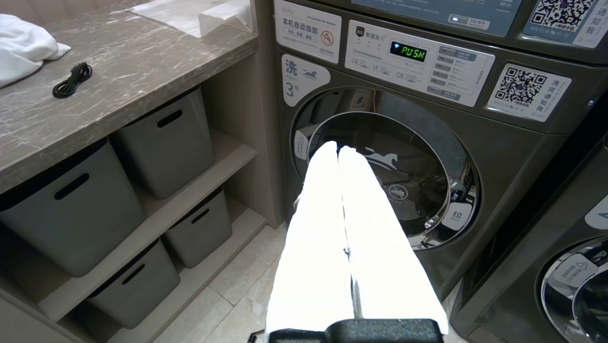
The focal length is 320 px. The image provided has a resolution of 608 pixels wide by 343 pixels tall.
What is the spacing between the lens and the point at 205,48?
791mm

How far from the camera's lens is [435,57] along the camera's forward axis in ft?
1.979

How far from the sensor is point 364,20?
0.636m

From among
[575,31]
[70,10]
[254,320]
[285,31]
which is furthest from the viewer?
[254,320]

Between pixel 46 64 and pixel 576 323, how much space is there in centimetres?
138.4

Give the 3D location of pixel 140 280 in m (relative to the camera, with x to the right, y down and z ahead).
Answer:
(-0.517, 0.343, 1.026)

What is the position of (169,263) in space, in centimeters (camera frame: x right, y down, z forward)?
(-46.4, 31.8, 112.1)

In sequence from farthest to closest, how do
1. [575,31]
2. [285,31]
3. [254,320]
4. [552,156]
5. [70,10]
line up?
[254,320] > [70,10] > [285,31] > [552,156] > [575,31]

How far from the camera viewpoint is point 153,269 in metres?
1.057

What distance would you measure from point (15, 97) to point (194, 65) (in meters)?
0.340

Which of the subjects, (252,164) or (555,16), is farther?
(252,164)

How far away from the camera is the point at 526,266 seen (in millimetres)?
788

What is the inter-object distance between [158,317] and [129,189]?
57.3 centimetres

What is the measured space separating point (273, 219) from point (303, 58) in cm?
80.6

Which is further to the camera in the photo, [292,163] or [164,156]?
[292,163]

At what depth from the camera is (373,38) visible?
0.647 metres

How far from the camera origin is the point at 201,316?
119.2 cm

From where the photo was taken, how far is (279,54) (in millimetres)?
825

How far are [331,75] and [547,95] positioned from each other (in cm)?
42.0

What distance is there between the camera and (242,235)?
1.393 m

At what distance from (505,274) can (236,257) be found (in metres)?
0.975

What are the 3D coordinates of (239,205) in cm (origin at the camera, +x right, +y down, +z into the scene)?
(-30.1, 15.4, 150.9)
